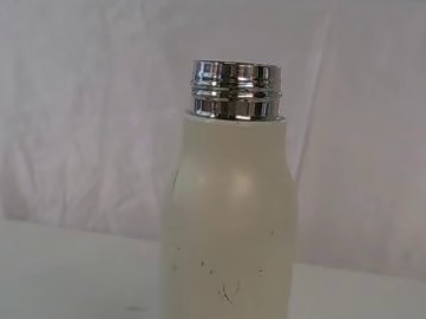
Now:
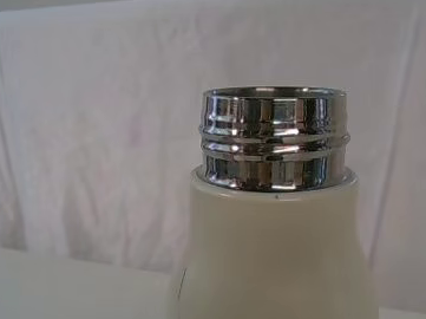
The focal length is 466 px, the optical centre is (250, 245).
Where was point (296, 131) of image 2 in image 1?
[252, 85]
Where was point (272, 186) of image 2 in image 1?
[235, 116]
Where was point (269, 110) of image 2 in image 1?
[235, 71]
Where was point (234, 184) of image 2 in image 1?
[212, 115]
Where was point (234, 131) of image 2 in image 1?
[214, 83]
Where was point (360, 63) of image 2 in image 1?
[282, 56]
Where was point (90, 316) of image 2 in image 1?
[36, 267]
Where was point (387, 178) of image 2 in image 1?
[302, 156]
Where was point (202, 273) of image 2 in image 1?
[186, 167]
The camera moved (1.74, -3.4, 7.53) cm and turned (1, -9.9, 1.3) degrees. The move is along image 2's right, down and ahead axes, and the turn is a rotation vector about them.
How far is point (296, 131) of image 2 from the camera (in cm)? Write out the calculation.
Match in image 1: (252, 85)
Lens distortion: small
Corrected for the turn = (252, 85) rotated by (-1, 9.9, -1.3) degrees = (330, 91)
Parallax in y = 91 - 131 = -40 px
Pixels from centre = 91 - 245 = -154 px
Depth = (focal length * move down - pixels from centre * move ahead) / parallax = (466 * (-3.4) - (-154) * 7.53) / (-40) = (-1584.4 - (-1159.62)) / (-40) = -424.78 / (-40) = 10.6 cm
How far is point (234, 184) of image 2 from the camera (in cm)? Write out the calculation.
Match in image 1: (212, 115)
Lens distortion: small
Corrected for the turn = (212, 115) rotated by (-1, 9.9, -1.3) degrees = (290, 124)
Parallax in y = 124 - 184 = -60 px
Pixels from centre = 124 - 245 = -121 px
Depth = (focal length * move down - pixels from centre * move ahead) / parallax = (466 * (-3.4) - (-121) * 7.53) / (-60) = (-1584.4 - (-911.13)) / (-60) = -673.27 / (-60) = 11.2 cm
